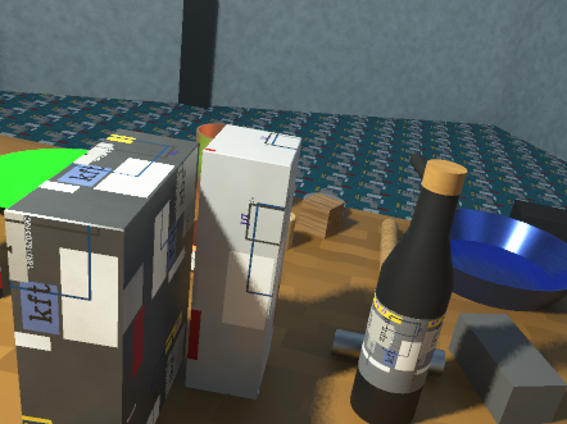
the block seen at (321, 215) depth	0.809 m
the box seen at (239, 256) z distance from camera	0.449 m
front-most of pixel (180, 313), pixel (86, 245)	pixel (86, 245)
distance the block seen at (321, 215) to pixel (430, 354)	0.366 m
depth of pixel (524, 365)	0.519 m
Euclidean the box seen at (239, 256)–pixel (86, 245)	0.150 m
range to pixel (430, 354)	0.466 m
